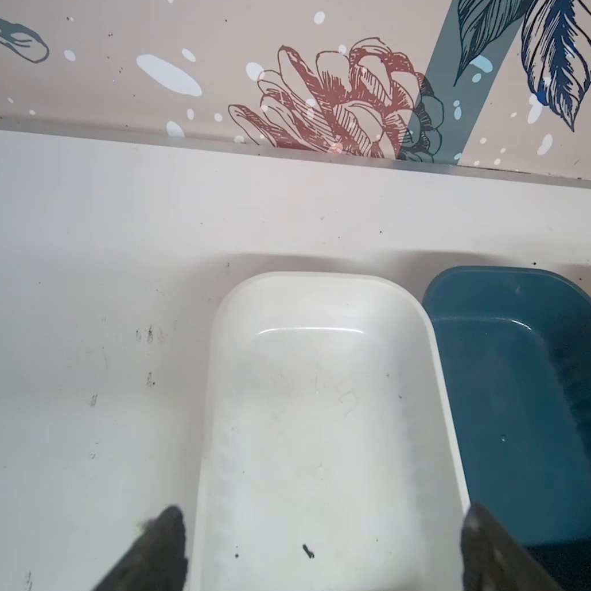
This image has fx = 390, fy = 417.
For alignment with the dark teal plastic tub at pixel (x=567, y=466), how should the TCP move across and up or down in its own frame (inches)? 8.2 in to the right, 6.9 in down
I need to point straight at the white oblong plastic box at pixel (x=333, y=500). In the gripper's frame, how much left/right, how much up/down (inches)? 0.4 in to the right, 6.4 in down
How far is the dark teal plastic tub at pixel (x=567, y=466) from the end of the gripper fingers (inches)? 12.7 in
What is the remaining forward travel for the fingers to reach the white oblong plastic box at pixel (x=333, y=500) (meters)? 0.130 m
